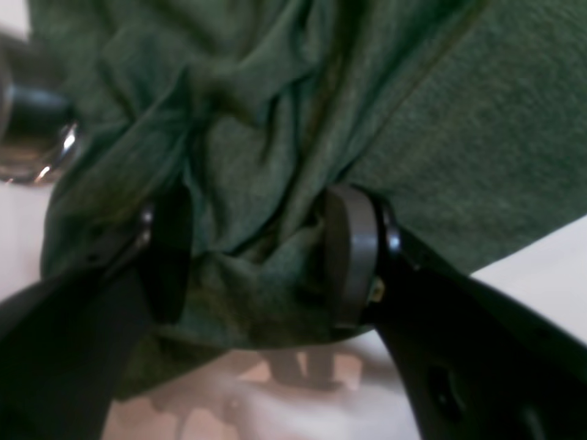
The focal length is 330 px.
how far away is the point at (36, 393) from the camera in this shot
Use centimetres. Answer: About 5.2 centimetres
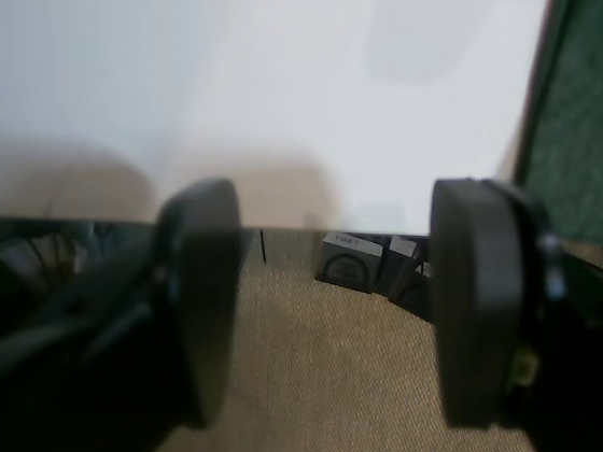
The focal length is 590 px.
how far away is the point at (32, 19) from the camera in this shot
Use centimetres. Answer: About 15.4 centimetres
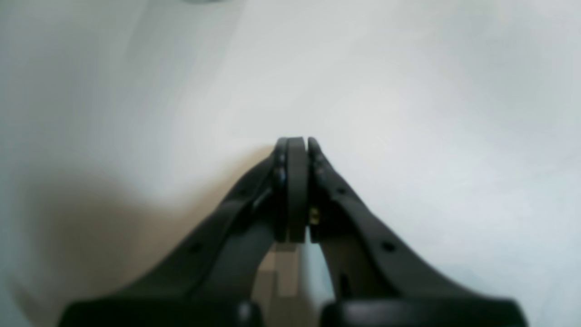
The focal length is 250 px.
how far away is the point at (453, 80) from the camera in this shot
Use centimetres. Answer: About 11.8 centimetres
